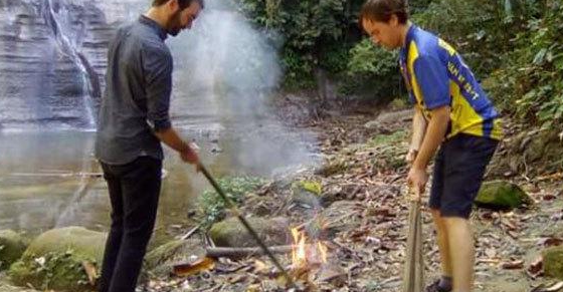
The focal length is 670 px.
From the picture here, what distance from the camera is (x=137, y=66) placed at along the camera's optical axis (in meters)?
3.50

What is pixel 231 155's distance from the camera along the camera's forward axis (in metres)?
13.4

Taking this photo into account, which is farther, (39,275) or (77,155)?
(77,155)

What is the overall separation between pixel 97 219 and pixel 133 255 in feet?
15.7

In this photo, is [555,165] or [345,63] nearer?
[555,165]

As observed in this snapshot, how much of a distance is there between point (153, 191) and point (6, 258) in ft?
8.56

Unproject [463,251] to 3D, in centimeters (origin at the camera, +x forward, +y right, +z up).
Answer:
(333, 92, -53)

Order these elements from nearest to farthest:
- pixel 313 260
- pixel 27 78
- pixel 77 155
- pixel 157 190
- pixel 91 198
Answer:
pixel 157 190
pixel 313 260
pixel 91 198
pixel 77 155
pixel 27 78

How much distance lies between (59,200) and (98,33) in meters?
12.1

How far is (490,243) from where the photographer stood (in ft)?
15.3

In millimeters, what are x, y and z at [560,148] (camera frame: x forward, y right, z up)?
(5920, 2495, -18)

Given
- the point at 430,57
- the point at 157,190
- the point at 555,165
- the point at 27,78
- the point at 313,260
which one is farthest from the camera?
the point at 27,78

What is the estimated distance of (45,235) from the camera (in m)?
5.45

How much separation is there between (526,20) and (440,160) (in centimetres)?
644

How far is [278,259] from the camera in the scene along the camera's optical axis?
495 centimetres

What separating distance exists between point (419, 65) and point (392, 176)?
457cm

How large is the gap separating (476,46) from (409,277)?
836 centimetres

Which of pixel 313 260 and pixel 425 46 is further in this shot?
pixel 313 260

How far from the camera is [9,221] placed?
27.2 feet

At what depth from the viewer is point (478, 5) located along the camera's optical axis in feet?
33.8

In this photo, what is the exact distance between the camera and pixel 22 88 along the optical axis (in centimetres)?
1859

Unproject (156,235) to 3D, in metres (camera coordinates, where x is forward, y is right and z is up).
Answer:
(7.32, -1.37, -0.98)

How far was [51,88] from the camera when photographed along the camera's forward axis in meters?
19.0
